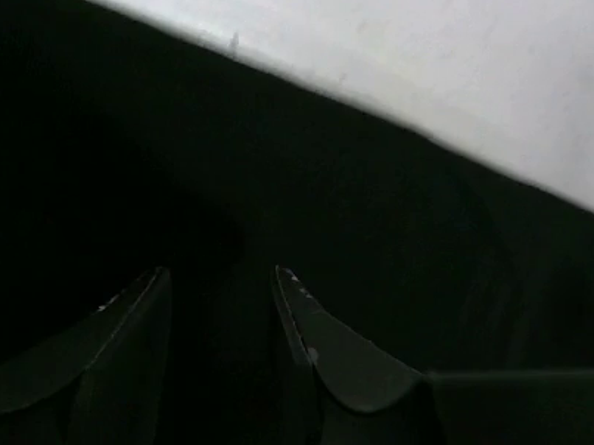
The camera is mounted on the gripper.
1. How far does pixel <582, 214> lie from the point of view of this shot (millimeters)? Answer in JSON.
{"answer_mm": 310}
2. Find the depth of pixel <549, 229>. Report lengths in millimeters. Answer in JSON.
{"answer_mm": 292}
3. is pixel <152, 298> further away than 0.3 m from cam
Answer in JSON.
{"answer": false}
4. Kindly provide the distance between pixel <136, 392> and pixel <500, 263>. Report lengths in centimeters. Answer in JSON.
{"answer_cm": 20.4}
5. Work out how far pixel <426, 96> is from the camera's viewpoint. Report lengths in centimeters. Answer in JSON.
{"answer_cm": 22.6}
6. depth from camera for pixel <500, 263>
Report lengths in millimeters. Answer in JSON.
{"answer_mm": 271}
